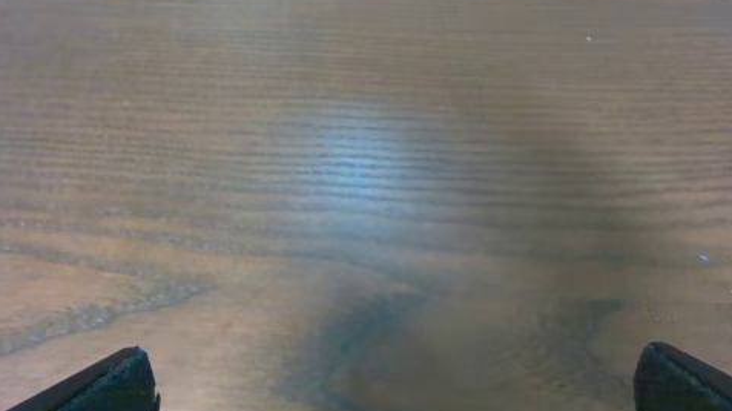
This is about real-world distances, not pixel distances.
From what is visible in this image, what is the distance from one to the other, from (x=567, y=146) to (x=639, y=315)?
7.9cm

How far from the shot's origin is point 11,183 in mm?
209

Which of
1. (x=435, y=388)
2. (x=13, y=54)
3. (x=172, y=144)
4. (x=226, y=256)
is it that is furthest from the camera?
(x=13, y=54)

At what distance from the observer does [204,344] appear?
7.09 inches

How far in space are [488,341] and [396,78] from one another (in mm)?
128

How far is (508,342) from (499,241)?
0.041 m

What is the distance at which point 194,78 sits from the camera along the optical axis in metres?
0.236

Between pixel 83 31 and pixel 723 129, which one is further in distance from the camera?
pixel 83 31

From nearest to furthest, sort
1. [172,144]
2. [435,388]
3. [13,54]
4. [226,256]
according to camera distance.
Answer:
[435,388] < [226,256] < [172,144] < [13,54]

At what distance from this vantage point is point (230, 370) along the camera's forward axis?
0.577 feet

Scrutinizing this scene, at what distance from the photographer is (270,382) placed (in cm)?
17.4

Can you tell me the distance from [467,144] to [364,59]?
0.223 feet

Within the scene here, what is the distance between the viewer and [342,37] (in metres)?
0.251

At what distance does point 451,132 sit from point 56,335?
17.5cm

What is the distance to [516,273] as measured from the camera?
194mm

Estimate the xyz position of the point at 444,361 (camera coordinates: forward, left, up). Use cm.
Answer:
(17.9, -2.8, -5.6)

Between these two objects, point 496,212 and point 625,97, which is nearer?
point 496,212

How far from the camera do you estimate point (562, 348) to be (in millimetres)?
181

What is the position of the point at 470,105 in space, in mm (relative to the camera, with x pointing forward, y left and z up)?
(233, -49, 47)

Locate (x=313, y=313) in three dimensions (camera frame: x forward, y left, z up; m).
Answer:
(0.186, 0.019, -0.040)

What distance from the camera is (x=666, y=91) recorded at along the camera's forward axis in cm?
23.9

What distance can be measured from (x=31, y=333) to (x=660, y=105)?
0.284 meters

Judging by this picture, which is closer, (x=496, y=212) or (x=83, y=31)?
(x=496, y=212)
